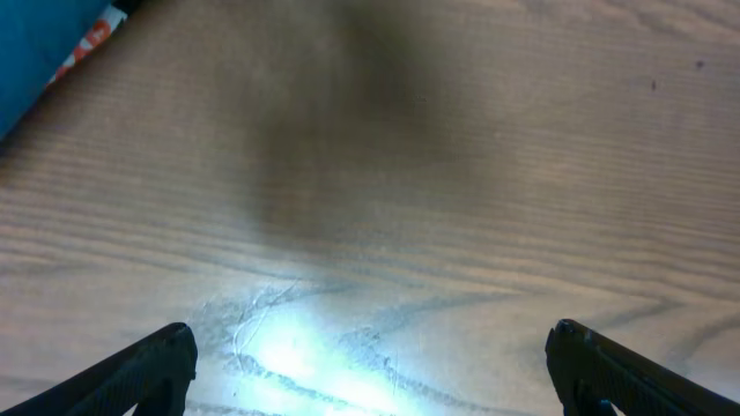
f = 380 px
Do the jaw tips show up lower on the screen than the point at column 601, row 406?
No.
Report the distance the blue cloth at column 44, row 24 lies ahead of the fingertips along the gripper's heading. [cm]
Approximately 10.4 centimeters.
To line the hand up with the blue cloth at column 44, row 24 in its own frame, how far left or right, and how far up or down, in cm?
The gripper should go 13.8 centimeters left and 7.3 centimeters up.
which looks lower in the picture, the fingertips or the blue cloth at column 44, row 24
The fingertips are lower in the picture.
